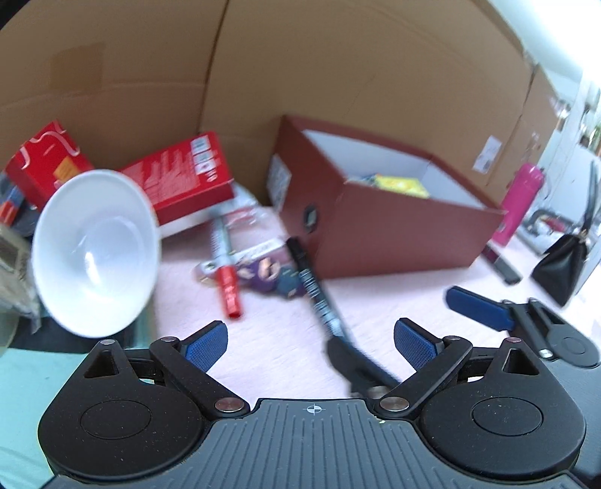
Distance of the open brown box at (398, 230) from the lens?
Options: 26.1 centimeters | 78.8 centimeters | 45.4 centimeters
26.1 centimeters

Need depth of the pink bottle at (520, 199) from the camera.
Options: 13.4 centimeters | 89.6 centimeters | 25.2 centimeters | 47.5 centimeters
47.5 centimeters

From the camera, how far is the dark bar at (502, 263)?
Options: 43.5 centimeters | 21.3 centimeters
43.5 centimeters

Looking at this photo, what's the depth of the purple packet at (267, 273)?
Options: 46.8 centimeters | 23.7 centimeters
23.7 centimeters

